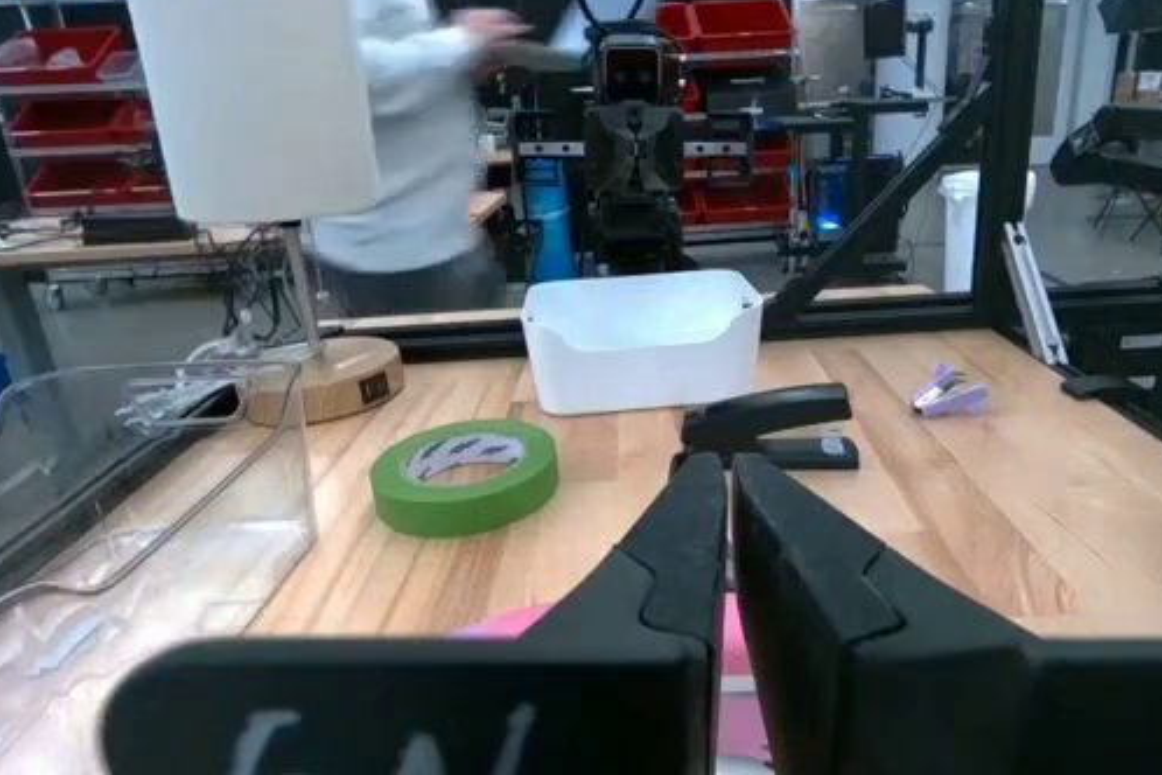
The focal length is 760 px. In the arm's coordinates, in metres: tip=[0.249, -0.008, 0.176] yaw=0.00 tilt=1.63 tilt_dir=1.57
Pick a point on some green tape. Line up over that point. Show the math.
Green tape: at (418, 507)
Spot straight below the gripper: below the image
Error right in the image ≈ -0.162 m
Error up in the image ≈ 0.308 m
Image right, in the arm's axes = (cos(yaw), sin(yaw)) = (cos(0.00), sin(0.00)) = (1.000, 0.000)
Image up, in the arm's axes = (-sin(yaw), cos(yaw)) = (0.000, 1.000)
Move = error right × image right + error up × image up = -0.162 × (1.000, 0.000) + 0.308 × (0.000, 1.000) = (-0.162, 0.308) m
Target = tip + move = (0.249, -0.008) + (-0.162, 0.308) = (0.087, 0.300) m
Distance to move = √((-0.162)² + 0.308²) = 0.348 m
Lined up already (within 0.02 m)? 0.348 ≥ 0.02, so no
